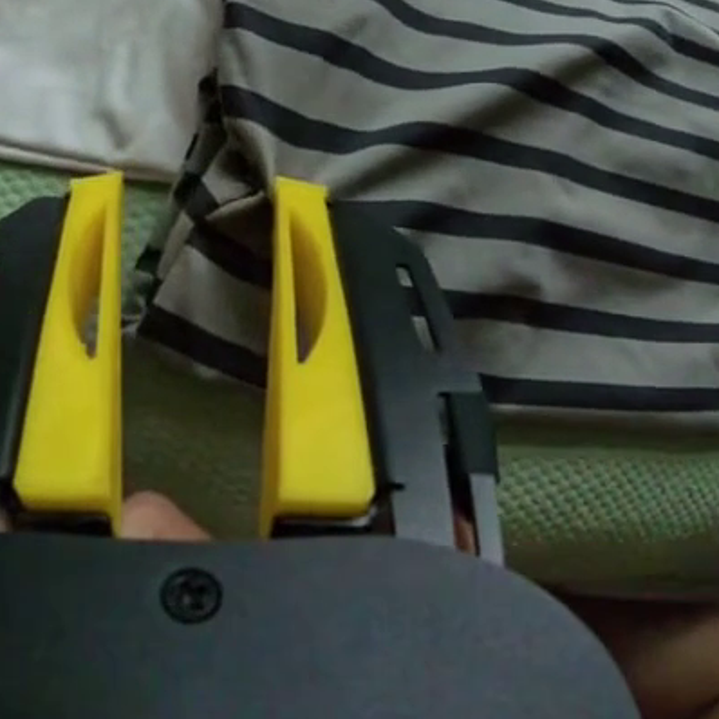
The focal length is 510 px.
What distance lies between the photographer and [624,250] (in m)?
0.253

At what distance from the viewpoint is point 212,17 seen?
199mm

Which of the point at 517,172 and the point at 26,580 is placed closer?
the point at 26,580

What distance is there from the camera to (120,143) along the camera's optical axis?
0.631ft

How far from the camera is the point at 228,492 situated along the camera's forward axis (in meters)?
0.228

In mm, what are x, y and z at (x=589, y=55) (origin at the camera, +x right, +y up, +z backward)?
(137, 150, -237)

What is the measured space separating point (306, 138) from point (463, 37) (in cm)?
10.5

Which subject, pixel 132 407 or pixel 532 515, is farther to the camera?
pixel 532 515

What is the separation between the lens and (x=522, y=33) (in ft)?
0.775

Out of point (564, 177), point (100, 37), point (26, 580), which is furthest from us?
point (564, 177)

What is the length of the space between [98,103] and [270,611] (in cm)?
22.5

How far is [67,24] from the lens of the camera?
0.181 m

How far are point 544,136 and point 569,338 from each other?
3.91 inches

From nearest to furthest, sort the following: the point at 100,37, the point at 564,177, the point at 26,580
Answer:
the point at 26,580
the point at 100,37
the point at 564,177

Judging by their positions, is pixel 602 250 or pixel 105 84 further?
pixel 602 250

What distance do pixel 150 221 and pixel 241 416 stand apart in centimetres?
9.3

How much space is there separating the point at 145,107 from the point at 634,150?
0.849 ft

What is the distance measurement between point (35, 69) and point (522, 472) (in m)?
0.320

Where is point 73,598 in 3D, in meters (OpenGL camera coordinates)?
(-0.029, -0.029, -0.050)

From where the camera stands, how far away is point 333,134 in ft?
0.680

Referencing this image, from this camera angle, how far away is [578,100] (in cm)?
24.3

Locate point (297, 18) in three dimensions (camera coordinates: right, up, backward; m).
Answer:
(-0.020, 0.146, -0.186)

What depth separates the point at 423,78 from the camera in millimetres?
212
